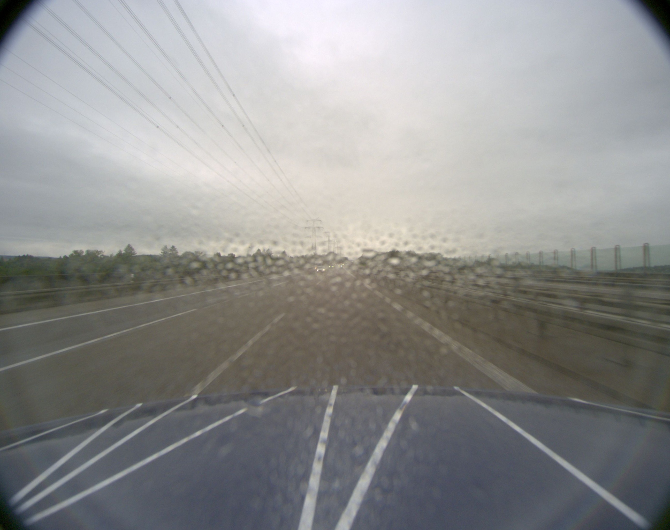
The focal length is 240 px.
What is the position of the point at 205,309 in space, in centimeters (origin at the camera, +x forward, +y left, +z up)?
(966, 538, -172)

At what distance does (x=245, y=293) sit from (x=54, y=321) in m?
8.19

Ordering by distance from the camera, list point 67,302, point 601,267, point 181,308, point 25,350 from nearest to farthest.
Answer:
1. point 25,350
2. point 181,308
3. point 67,302
4. point 601,267

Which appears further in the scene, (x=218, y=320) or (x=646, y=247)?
(x=646, y=247)

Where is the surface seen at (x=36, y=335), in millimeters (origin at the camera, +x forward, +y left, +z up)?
(6403, 8152, -1850)

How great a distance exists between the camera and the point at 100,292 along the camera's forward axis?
49.4 feet

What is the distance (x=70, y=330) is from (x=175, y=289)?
13.7 metres

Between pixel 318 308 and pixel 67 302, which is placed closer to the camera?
pixel 318 308

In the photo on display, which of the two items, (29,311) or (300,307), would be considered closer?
(300,307)

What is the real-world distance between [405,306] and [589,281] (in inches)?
1061

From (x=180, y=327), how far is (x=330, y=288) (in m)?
11.2

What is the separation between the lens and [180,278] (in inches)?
892

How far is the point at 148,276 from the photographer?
1881cm

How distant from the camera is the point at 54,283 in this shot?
12.6 m

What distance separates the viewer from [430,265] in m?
65.6

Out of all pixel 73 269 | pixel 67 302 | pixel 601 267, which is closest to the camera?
pixel 67 302

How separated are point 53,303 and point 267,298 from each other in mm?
10579

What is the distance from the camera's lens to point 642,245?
19686 mm

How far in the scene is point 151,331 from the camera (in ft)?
21.3

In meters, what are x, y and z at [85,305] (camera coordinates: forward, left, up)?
(11.90, 12.69, -1.90)

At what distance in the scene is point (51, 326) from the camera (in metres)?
7.34

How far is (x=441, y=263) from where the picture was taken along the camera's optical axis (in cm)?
5920

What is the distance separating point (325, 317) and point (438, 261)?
6025 cm
